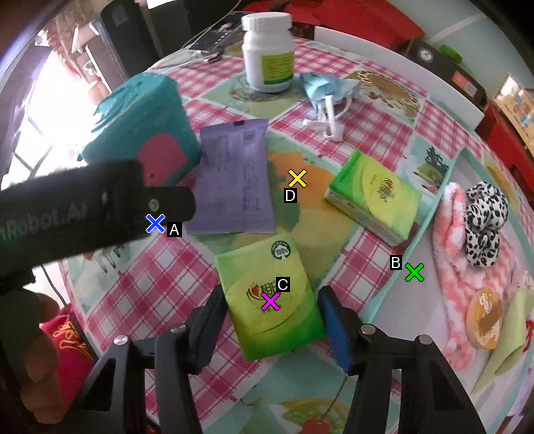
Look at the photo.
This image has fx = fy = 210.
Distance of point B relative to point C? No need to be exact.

Approx. 0.11 meters.

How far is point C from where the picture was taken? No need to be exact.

Approx. 0.10 meters.

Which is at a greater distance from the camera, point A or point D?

Point D.

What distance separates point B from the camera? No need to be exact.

Approx. 0.12 meters.

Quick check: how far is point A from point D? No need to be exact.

Approx. 0.11 meters.

